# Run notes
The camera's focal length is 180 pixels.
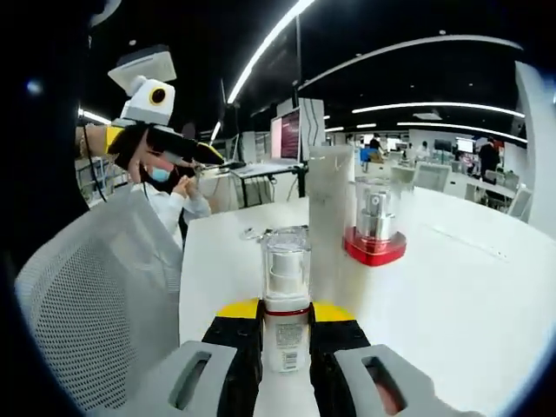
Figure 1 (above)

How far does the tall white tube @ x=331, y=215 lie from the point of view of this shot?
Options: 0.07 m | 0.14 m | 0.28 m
0.14 m
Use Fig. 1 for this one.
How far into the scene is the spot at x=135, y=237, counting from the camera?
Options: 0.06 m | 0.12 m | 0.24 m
0.24 m
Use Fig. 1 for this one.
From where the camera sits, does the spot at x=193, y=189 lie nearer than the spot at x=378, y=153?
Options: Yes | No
Yes
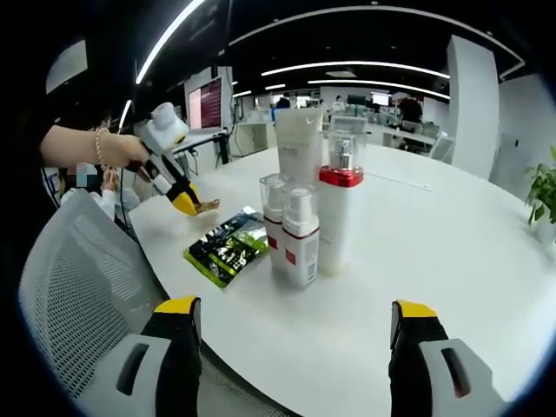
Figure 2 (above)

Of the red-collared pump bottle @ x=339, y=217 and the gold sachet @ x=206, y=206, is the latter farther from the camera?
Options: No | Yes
Yes
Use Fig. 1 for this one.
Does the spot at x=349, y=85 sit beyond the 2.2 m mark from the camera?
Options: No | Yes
Yes
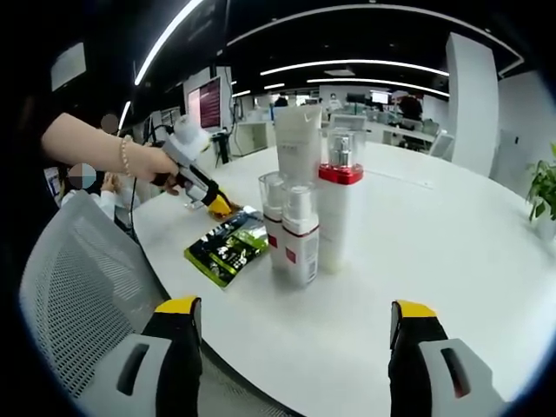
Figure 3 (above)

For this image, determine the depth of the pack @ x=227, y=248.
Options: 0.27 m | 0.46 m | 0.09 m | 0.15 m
0.27 m
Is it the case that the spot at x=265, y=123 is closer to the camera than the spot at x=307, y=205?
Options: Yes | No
No
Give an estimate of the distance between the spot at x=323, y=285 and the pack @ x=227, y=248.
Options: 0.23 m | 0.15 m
0.15 m
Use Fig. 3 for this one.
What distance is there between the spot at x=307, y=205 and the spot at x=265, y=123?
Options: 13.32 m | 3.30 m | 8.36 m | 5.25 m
3.30 m
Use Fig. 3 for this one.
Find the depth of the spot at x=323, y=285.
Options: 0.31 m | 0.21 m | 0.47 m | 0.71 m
0.21 m
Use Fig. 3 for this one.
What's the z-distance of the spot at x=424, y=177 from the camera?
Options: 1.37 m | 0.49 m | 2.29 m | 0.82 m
0.49 m
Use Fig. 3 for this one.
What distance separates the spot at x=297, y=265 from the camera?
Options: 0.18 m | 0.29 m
0.18 m
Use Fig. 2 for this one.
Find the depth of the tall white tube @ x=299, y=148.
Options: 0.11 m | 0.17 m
0.17 m
